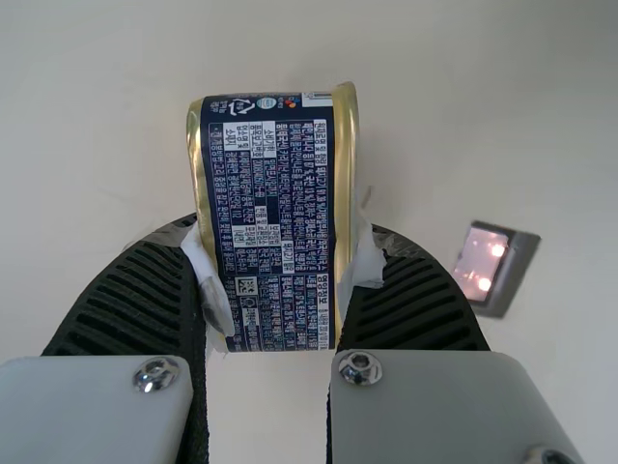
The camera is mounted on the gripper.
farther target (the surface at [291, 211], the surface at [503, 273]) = The surface at [503, 273].
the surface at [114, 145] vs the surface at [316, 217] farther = The surface at [114, 145].
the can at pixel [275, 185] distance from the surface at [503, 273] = 194 mm.
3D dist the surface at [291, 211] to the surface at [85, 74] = 137 mm.
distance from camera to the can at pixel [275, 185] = 100 mm.
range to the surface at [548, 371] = 271 mm.
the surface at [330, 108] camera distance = 95 mm.
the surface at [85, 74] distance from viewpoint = 172 mm.
